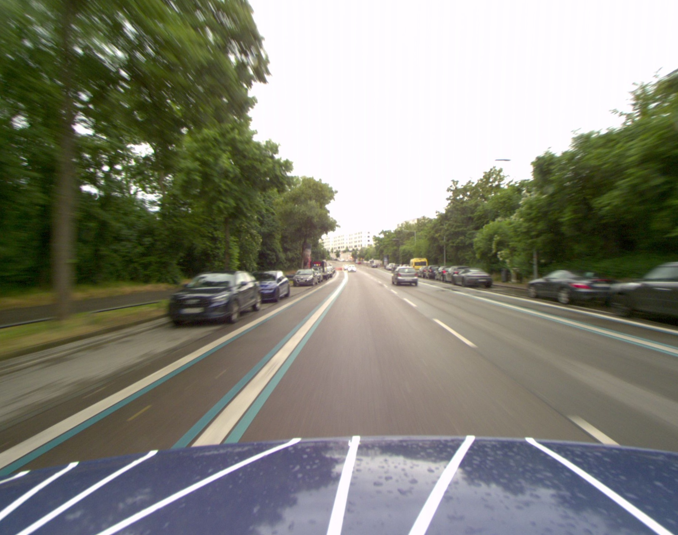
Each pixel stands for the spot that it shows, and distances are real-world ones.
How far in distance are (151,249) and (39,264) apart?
8.75 m

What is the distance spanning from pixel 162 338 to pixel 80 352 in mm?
1686

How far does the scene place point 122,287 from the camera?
18.4 m

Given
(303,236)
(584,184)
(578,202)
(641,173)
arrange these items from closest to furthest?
(641,173) → (578,202) → (584,184) → (303,236)

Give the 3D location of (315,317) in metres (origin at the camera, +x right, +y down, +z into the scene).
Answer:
(-0.73, 1.62, 10.99)

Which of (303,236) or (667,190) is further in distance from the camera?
(303,236)

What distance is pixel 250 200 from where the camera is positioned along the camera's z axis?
66.4 ft

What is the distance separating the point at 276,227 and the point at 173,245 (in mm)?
23421

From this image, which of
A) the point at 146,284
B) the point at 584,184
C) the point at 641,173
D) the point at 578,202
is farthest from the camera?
the point at 146,284

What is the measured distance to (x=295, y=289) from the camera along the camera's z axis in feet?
83.3

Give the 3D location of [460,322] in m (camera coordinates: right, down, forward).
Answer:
(3.35, 1.52, 9.10)

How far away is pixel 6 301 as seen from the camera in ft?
41.1

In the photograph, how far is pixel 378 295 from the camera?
1774 centimetres

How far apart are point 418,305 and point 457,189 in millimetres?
34112

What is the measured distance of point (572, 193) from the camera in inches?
614

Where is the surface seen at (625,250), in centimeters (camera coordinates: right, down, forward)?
(1570, -90, 1761)

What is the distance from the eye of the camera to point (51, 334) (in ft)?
26.0

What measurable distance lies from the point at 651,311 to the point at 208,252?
2807 centimetres

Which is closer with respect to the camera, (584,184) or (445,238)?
(584,184)

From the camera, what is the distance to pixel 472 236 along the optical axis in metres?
35.3

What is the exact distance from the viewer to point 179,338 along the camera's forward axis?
8623mm

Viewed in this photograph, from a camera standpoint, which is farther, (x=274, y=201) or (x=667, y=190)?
(x=274, y=201)

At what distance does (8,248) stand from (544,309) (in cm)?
1870
